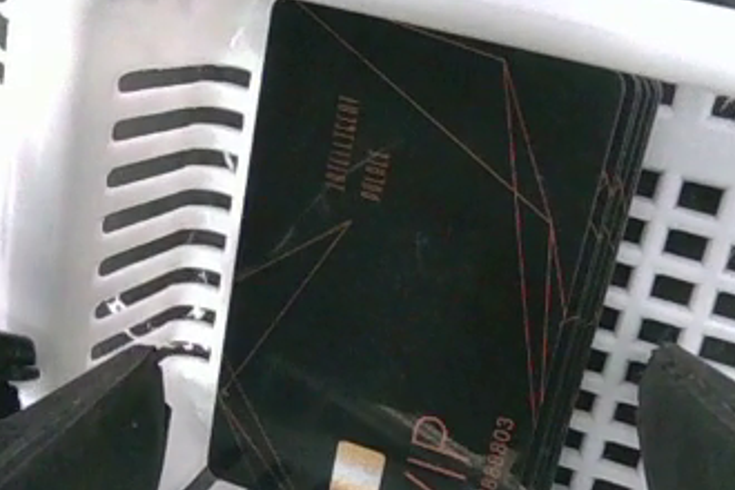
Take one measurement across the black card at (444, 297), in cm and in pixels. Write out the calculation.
Actual size ≈ 5.6 cm
Opposite edges: (238, 256), (583, 325)
Size in the image = √((583 − 238)² + (325 − 256)²) = 352 px
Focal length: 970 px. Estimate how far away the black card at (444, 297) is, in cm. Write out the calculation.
Distance = focal length × actual size ÷ size in the image = 970 × 5.6 ÷ 352 = 15.4 cm
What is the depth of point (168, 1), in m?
0.137
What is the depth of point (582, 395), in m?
0.160
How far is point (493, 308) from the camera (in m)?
0.147
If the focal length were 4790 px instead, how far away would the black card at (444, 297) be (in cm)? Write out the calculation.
Distance = focal length × actual size ÷ size in the image = 4790 × 5.6 ÷ 352 = 76.2 cm
